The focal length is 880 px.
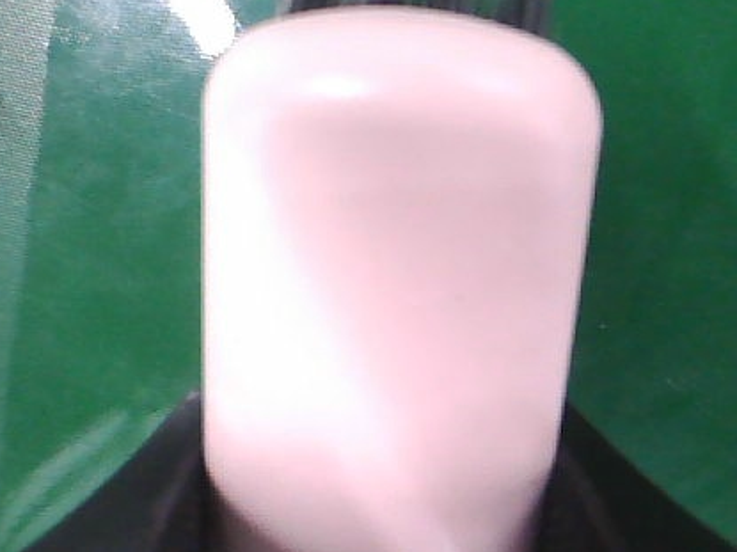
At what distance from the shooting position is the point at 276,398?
0.317 ft

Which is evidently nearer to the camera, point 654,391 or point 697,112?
point 697,112

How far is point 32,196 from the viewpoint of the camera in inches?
9.60

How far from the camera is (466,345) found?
9.4cm

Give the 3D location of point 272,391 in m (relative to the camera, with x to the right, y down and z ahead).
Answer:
(-0.010, 0.013, 0.096)

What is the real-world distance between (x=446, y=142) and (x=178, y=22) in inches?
6.34

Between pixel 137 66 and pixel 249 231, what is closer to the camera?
pixel 249 231

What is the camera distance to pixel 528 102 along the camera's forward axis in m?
0.087

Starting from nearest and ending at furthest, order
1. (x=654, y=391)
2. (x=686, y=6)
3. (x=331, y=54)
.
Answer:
(x=331, y=54) < (x=686, y=6) < (x=654, y=391)

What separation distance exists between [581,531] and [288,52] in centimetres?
6.0

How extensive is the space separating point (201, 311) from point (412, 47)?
175 mm

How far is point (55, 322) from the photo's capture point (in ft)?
0.835

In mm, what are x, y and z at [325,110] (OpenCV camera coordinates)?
(-4, -16, 85)

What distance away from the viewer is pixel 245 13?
0.226 metres

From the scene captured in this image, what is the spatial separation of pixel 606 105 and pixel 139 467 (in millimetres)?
168

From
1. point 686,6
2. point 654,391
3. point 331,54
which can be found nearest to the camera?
point 331,54

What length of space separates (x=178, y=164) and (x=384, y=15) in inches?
6.22

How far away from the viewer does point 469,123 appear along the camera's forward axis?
86 millimetres

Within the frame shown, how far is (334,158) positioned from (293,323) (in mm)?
19

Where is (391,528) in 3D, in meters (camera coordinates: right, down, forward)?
(0.003, 0.028, 0.101)

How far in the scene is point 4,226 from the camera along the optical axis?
9.72 inches

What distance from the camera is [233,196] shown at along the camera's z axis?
0.300 ft

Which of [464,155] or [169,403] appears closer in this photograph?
[464,155]
